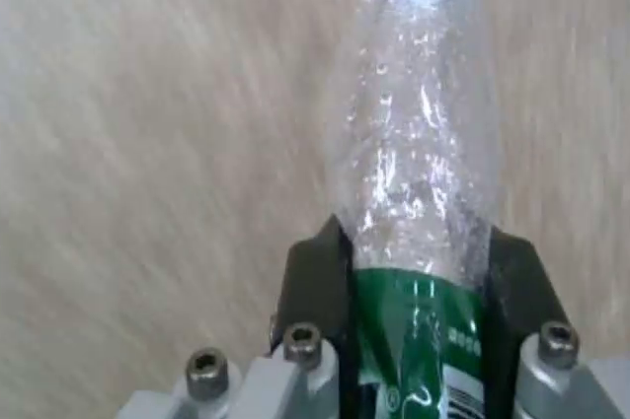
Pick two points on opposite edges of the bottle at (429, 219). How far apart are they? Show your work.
True size ≈ 3.6 cm
Opposite edges: (341, 221), (492, 218)
Size in pixels = sqrt((492 - 341)^2 + (221 - 218)^2) = 151 px
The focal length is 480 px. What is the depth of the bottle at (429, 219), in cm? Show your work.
Distance from the camera = focal length * true size / size in pixels = 480 * 3.6 / 151 = 11.4 cm
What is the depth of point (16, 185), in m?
0.209
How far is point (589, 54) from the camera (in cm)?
24.9
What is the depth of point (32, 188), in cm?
20.9
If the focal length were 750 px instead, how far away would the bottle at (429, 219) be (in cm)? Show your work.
Distance from the camera = focal length * true size / size in pixels = 750 * 3.6 / 151 = 17.9 cm
